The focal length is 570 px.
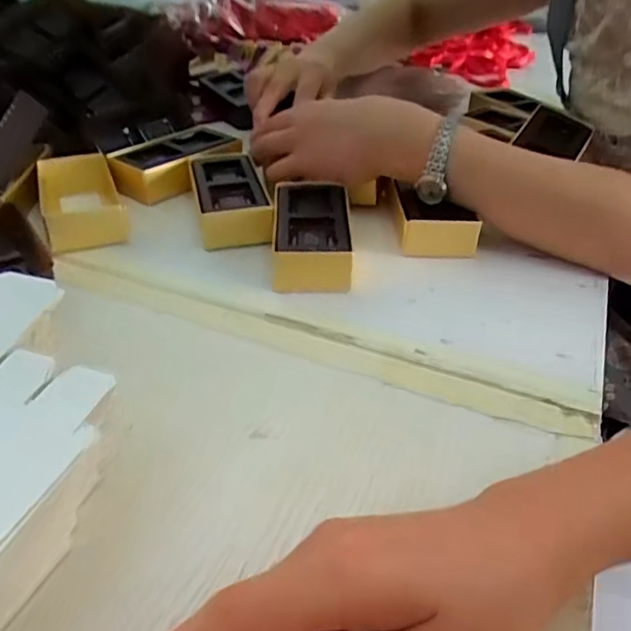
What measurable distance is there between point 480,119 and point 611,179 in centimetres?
24.2

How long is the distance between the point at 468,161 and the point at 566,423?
0.668ft

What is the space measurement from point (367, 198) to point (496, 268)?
130 mm

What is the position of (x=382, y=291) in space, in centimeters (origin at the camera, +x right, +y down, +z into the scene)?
(4.6, -1.7, 39.6)

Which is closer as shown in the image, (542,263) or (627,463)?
(627,463)

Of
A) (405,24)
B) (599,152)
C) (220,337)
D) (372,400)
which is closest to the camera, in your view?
(372,400)

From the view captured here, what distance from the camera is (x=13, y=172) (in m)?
0.496

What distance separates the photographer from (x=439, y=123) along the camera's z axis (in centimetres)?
43.0

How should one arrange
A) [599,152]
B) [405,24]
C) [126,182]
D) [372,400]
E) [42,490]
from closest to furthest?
[42,490] → [372,400] → [126,182] → [599,152] → [405,24]

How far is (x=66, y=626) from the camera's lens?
214 mm

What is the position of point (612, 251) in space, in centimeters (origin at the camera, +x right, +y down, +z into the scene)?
(20.9, -4.5, 40.1)

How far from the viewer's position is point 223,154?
1.675 ft

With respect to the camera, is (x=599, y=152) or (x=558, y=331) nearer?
(x=558, y=331)

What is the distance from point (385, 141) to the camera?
43.5 cm

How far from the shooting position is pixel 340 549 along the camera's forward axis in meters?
0.165

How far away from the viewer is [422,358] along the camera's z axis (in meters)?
0.343

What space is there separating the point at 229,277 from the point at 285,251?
0.169 feet

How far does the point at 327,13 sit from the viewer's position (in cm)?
87.3

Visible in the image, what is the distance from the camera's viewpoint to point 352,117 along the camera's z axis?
17.55 inches

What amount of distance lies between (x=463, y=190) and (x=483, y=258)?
0.175ft

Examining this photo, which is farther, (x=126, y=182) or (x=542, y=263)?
(x=126, y=182)

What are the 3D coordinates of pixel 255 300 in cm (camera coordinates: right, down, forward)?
(-4.1, -1.0, 38.5)
